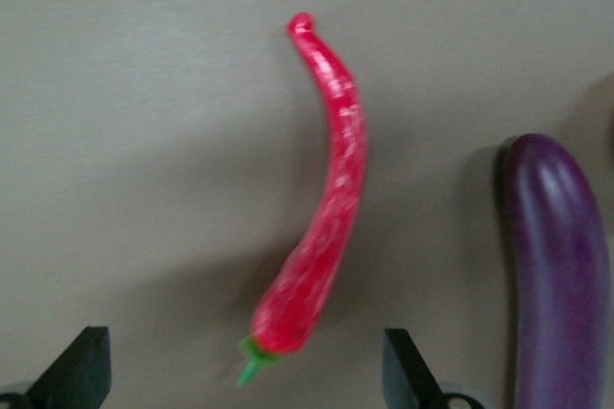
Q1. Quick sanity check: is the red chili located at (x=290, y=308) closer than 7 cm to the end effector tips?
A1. Yes

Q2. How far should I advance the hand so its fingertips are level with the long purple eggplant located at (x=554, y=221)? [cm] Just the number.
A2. 5.0

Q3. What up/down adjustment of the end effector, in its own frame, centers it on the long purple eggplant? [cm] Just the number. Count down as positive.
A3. -3.1

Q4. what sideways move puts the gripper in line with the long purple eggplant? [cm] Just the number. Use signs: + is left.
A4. -13.8

